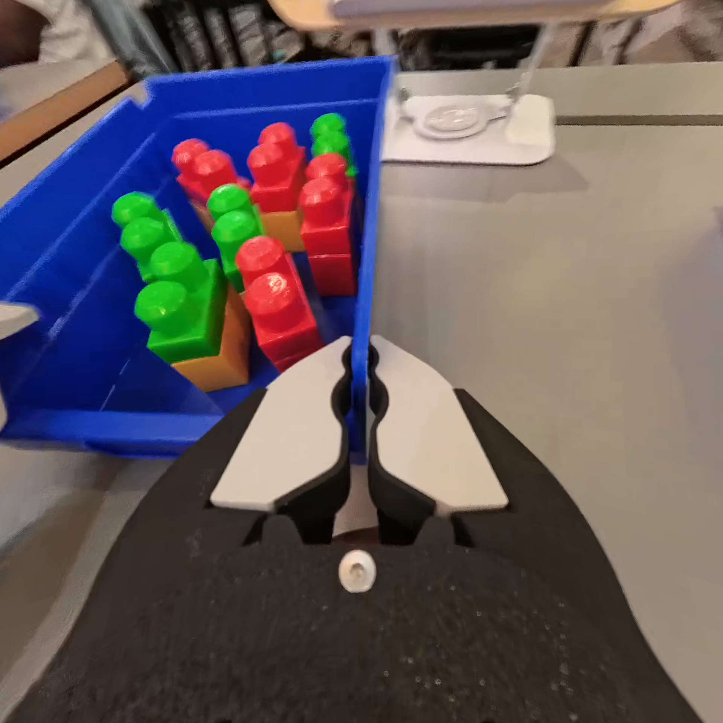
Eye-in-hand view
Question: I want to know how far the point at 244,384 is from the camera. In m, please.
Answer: 0.205

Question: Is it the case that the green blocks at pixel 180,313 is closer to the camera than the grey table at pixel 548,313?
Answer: yep

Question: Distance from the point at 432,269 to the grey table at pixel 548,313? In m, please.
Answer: 0.093

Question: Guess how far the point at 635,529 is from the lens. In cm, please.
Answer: 14.8

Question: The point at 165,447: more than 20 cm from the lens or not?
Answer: nope

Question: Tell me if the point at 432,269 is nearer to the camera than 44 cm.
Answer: yep

